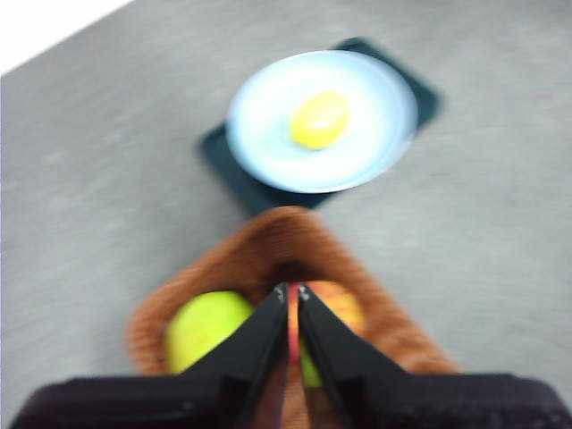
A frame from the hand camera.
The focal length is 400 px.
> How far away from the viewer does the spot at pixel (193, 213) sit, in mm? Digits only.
469
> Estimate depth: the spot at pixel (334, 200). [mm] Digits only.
453
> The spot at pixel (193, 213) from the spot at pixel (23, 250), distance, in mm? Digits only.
203
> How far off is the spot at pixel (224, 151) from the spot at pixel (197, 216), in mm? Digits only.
90
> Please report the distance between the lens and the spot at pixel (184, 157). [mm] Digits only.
507
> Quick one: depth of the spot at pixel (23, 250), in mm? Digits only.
475
